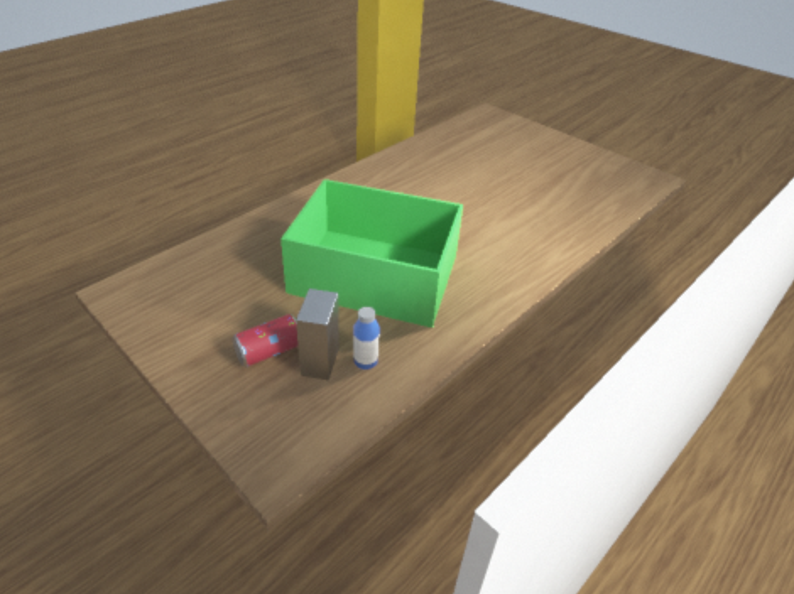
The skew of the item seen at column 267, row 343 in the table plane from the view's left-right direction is 33 deg.
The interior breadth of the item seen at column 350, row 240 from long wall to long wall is 23.3 cm.
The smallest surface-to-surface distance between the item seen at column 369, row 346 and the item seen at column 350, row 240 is 10.4 cm.
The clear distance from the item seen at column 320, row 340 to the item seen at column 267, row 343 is 1.3 cm.
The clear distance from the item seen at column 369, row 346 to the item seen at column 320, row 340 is 3.4 cm.
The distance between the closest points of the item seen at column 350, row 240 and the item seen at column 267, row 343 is 10.3 cm.
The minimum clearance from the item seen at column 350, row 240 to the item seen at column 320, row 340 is 11.5 cm.
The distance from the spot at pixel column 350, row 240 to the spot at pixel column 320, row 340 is 44.1 cm.
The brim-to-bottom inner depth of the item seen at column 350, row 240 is 14.3 cm.
